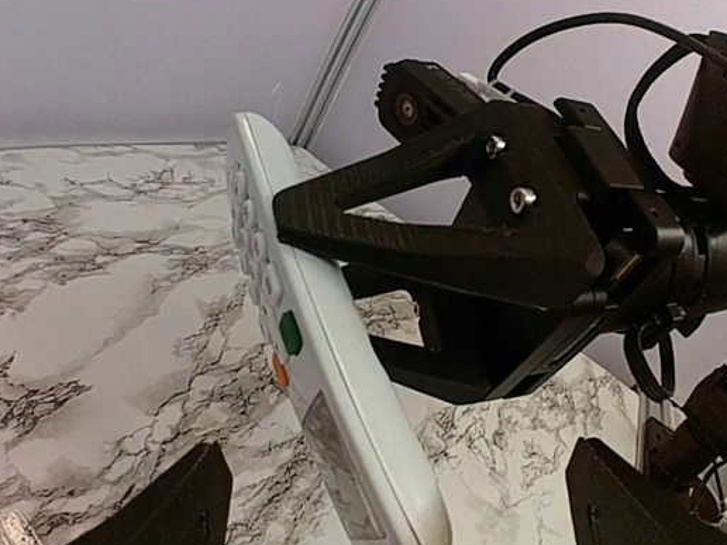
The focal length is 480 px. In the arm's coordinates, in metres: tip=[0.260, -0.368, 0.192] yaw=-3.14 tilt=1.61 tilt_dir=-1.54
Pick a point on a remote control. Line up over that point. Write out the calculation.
Remote control: at (367, 451)
Where the gripper would land: (398, 472)
Offset right in the image ~ -0.010 m
Offset up in the image ~ -0.001 m
Image right, in the arm's axes = (cos(yaw), sin(yaw)) = (cos(-3.14), sin(-3.14)) = (-1.000, -0.002)
Image up, in the arm's axes = (-sin(yaw), cos(yaw)) = (0.002, -1.000)
Move = offset right * image right + offset up * image up = -0.010 * (-1.000, -0.002) + (-0.001) * (0.002, -1.000) = (0.010, 0.001) m
New position = tip + move = (0.260, -0.368) + (0.010, 0.001) = (0.270, -0.367) m
Length of the move = sqrt(0.010**2 + 0.001**2) = 0.010 m
Lined up to begin with (within 0.02 m)? 0.010 < 0.02, so yes
